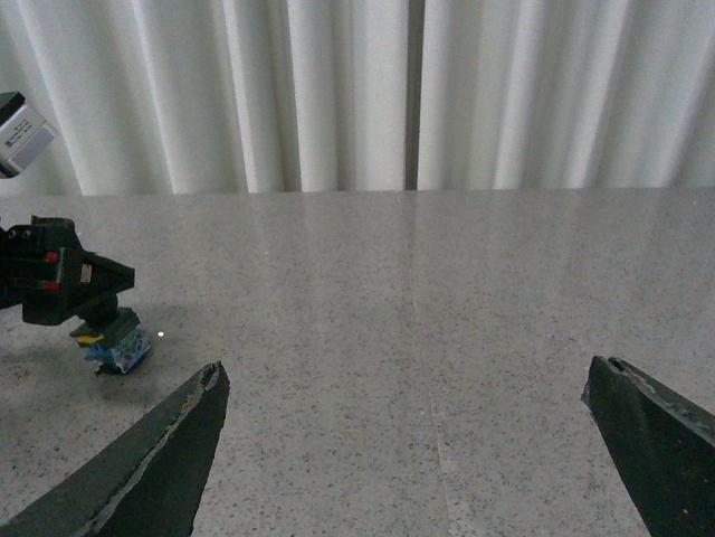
white curtain pixel = (448, 90)
